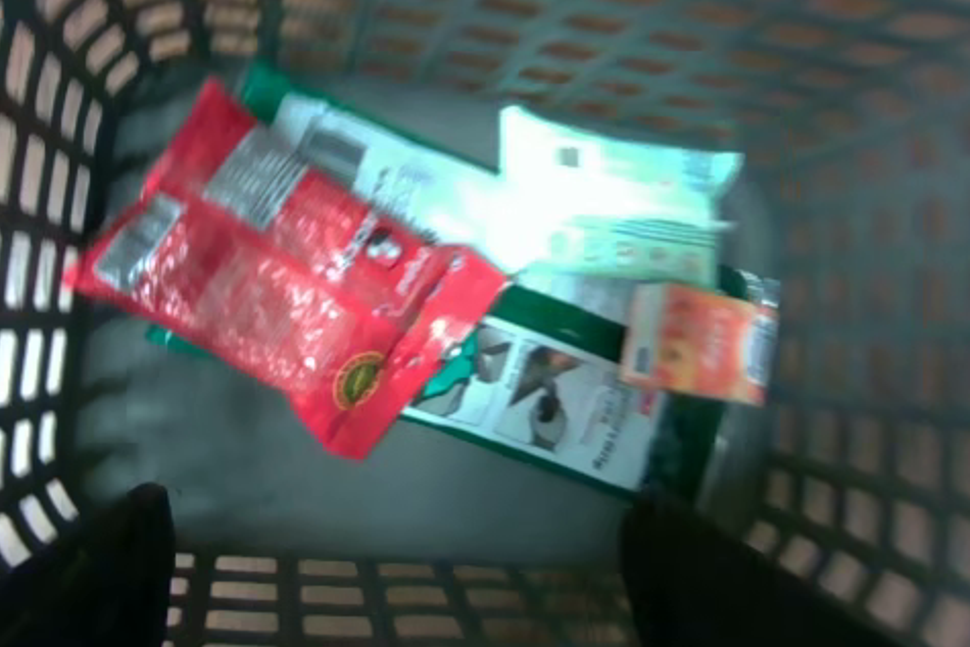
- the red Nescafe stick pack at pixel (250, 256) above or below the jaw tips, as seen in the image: Above.
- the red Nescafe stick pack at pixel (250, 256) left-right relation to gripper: Left.
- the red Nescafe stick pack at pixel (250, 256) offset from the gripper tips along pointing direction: 0.19 m.
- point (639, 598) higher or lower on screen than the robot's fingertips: Lower.
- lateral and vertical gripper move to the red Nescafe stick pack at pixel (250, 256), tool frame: Left 0.06 m / down 0.04 m.
